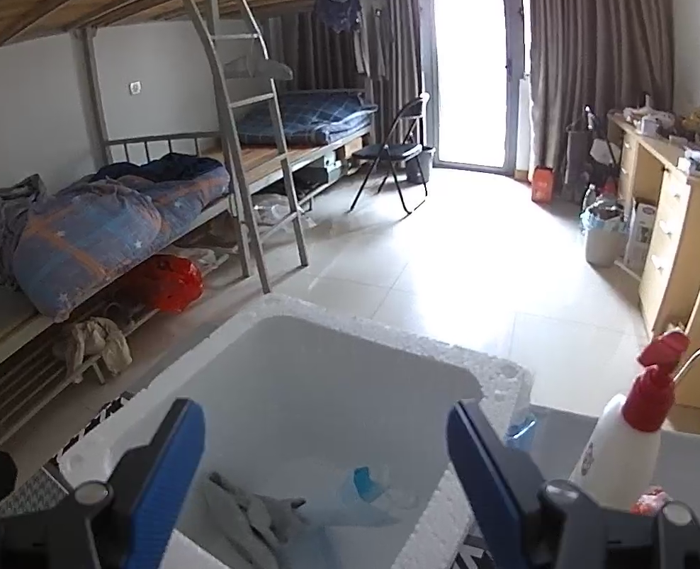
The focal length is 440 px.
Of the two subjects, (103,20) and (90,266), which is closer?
(90,266)

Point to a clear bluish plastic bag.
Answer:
(365,494)

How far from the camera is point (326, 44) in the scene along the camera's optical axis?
338.1 cm

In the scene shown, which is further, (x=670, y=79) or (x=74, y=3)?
(x=670, y=79)

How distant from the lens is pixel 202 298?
1.976 m

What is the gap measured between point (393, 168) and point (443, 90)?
109.4 cm

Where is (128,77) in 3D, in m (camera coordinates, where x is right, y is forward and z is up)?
(-1.350, 2.217, 1.296)

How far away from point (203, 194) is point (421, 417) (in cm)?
167.1

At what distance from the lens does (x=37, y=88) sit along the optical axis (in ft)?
5.462

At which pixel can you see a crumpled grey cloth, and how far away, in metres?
(252, 519), 0.223 metres

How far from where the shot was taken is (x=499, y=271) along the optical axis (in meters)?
2.142

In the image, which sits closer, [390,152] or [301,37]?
[390,152]

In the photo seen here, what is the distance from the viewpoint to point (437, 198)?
3.027 meters

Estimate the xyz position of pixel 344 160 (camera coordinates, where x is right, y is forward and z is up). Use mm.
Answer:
(-35, 3228, 945)

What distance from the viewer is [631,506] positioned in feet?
0.618

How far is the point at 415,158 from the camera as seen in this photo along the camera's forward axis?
309.0cm

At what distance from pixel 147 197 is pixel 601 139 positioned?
2.705m

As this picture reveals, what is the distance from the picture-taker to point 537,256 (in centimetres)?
226.1

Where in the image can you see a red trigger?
(655,382)

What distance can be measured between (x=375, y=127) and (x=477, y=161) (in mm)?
934
